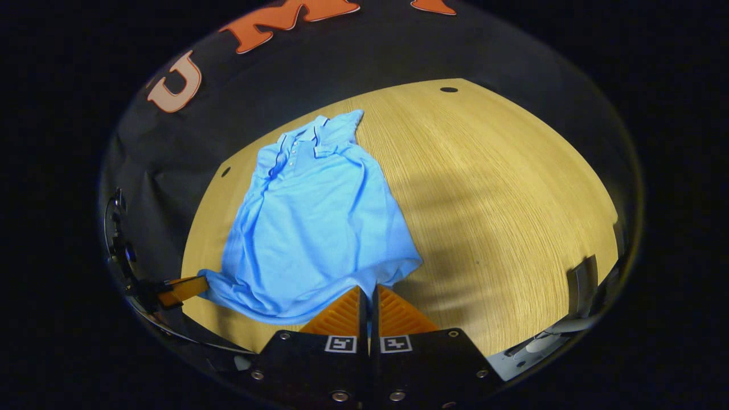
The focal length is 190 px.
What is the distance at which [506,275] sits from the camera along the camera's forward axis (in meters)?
0.134

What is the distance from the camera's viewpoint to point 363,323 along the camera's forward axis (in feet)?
0.287

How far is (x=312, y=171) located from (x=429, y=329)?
12.00 inches

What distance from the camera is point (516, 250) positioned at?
0.142m

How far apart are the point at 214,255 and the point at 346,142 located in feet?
1.286

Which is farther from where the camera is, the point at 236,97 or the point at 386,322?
the point at 236,97

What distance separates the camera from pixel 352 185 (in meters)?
0.262

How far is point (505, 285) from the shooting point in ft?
0.422

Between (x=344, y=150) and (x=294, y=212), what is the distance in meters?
0.144

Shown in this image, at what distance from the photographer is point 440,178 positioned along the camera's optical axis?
0.225 metres

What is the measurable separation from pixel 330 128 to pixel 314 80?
0.250 meters

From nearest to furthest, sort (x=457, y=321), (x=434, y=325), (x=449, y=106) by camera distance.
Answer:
(x=434, y=325) < (x=457, y=321) < (x=449, y=106)

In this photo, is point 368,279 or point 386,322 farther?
point 368,279

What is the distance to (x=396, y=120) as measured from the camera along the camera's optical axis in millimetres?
336

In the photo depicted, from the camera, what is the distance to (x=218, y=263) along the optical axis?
10.74 inches

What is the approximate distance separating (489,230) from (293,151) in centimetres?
41.3

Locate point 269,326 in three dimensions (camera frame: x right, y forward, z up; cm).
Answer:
(-13.1, 17.3, -17.9)

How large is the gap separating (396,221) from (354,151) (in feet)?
0.514

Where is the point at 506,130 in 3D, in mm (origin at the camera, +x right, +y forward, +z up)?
(259, 231, 165)

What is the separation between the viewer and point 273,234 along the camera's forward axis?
259 mm

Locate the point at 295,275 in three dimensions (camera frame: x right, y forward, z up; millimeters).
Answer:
(-90, 209, -96)

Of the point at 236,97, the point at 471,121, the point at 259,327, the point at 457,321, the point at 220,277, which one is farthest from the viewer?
the point at 236,97

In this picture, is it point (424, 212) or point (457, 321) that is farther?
point (424, 212)
